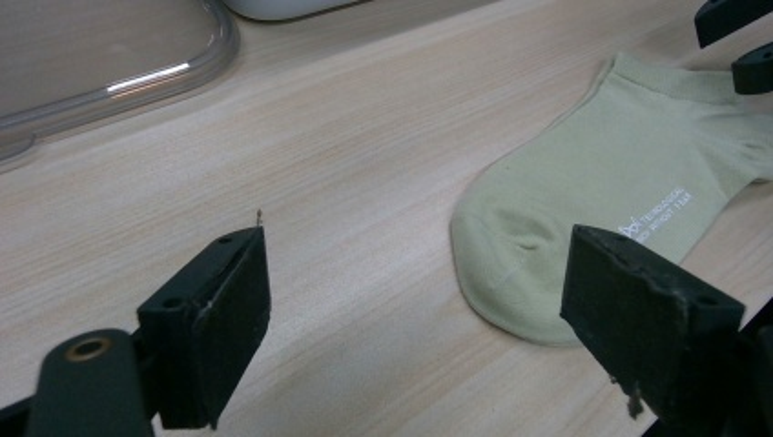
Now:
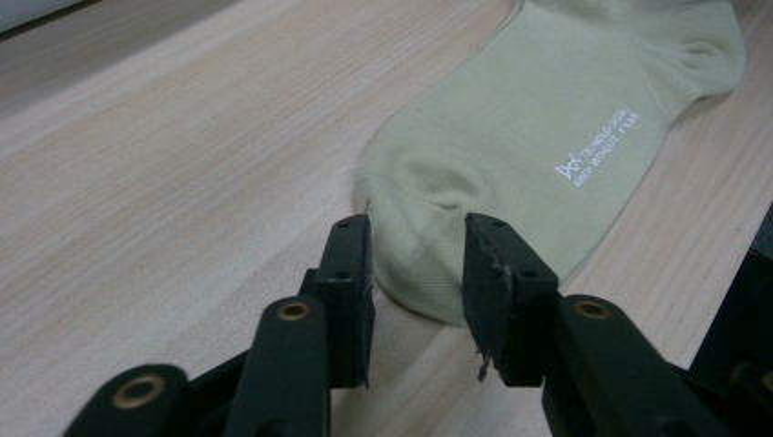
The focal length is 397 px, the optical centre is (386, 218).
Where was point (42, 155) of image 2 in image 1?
[347, 80]
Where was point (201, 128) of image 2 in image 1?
[440, 81]
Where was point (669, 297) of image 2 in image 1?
[767, 242]
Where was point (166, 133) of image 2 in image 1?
[419, 80]
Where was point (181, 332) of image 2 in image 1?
[436, 189]
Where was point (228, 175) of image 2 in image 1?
[459, 111]
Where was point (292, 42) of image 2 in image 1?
[494, 39]
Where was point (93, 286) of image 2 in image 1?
[384, 155]
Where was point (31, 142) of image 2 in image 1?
[341, 72]
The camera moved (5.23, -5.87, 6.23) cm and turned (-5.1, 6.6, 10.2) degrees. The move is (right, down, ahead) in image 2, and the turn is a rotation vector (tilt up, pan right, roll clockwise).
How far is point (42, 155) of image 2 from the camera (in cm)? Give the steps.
Match in image 1: (347, 80)
Lens distortion: small
Without the rotation = (347, 80) rotated by (5.1, -6.6, -10.2) degrees = (269, 50)
Disparity in x = 269 - 42 = 227 px
Pixels from centre = 269 - 386 = -117 px
Depth = (focal length * move right - pixels from centre * move ahead) / disparity = (397 * 5.23 - (-117) * 6.23) / 227 = (2076.31 - (-728.91)) / 227 = 2805.22 / 227 = 12.4 cm
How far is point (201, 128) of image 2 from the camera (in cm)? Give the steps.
Match in image 1: (440, 81)
Lens distortion: small
Without the rotation = (440, 81) rotated by (5.1, -6.6, -10.2) degrees = (366, 37)
Disparity in x = 366 - 201 = 165 px
Pixels from centre = 366 - 386 = -20 px
Depth = (focal length * move right - pixels from centre * move ahead) / disparity = (397 * 5.23 - (-20) * 6.23) / 165 = (2076.31 - (-124.6)) / 165 = 2200.91 / 165 = 13.3 cm
